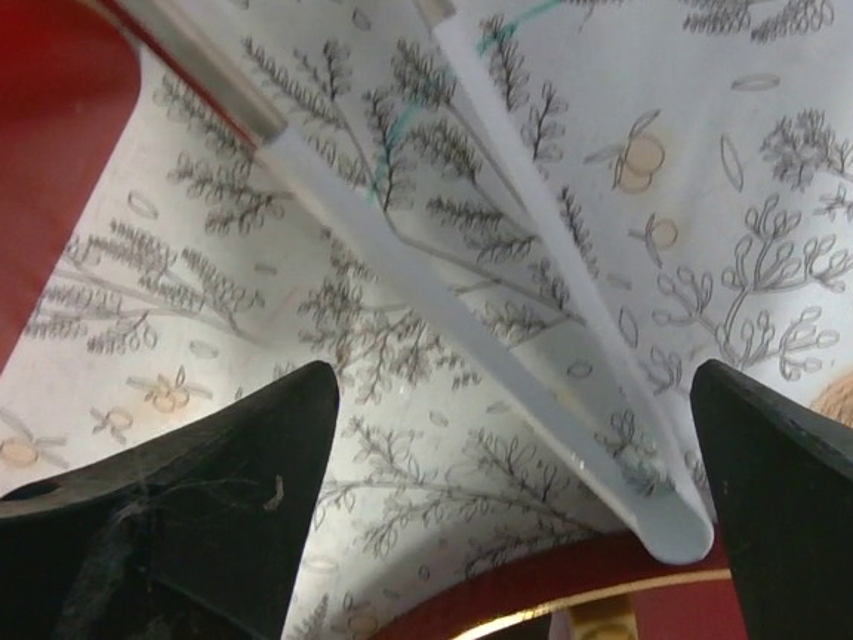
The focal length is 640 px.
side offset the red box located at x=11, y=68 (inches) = 3 to the left
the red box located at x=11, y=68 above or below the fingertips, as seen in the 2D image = above
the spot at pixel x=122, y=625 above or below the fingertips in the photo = below
